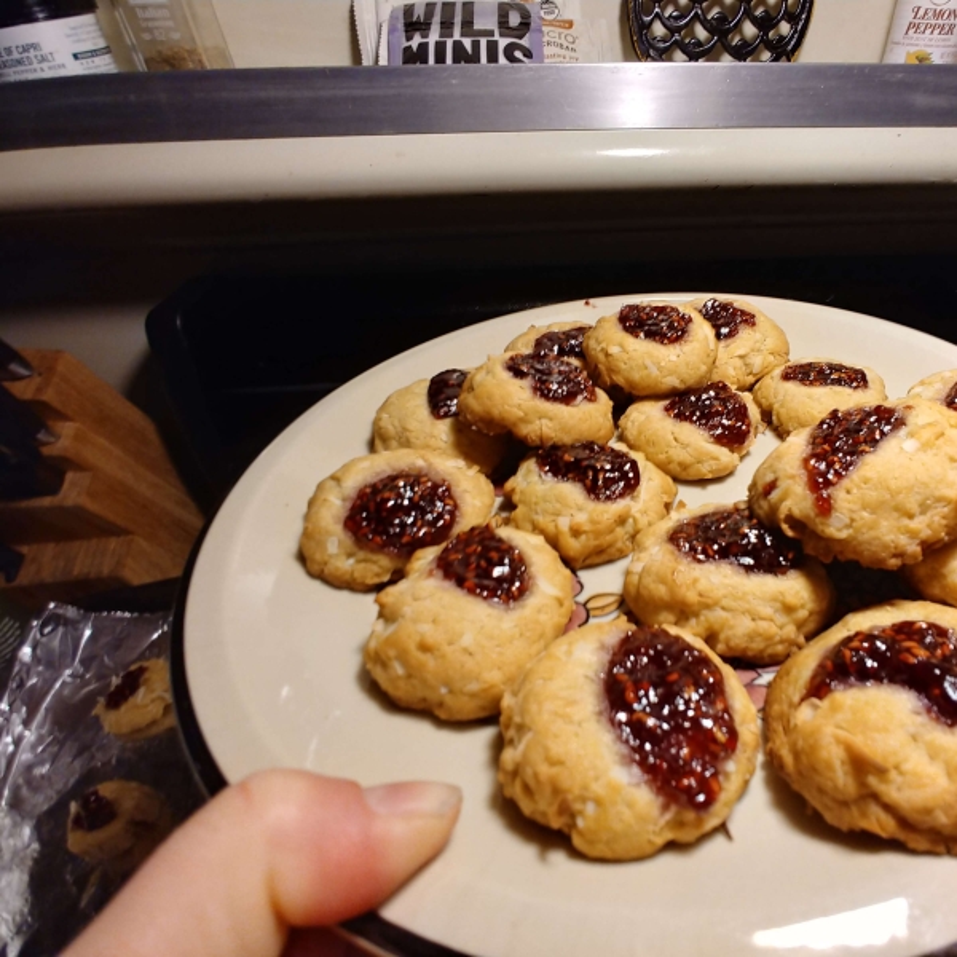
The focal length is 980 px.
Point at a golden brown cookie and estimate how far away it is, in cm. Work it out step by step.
Pixel: (627, 739)
Edge pixels: (506, 742), (755, 732)
Span in pixels = sqrt((755 - 506)^2 + (742 - 732)^2) = 249 px
True span ≈ 4.8 cm
Distance from the camera = focal length * true span / span in pixels = 980 * 4.8 / 249 = 18.9 cm
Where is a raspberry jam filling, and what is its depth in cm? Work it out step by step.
Pixel: (670, 715)
Edge pixels: (637, 627), (707, 807)
Span in pixels = sqrt((707 - 637)^2 + (807 - 627)^2) = 193 px
True span ≈ 3.8 cm
Distance from the camera = focal length * true span / span in pixels = 980 * 3.8 / 193 = 19.3 cm
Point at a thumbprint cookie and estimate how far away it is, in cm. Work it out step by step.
Pixel: (729, 582)
Edge pixels: (635, 552), (828, 616)
Span in pixels = sqrt((828 - 635)^2 + (616 - 552)^2) = 203 px
True span ≈ 4.5 cm
Distance from the camera = focal length * true span / span in pixels = 980 * 4.5 / 203 = 21.7 cm
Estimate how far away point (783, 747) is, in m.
0.19
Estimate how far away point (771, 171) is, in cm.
29.8
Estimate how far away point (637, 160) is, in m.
0.30
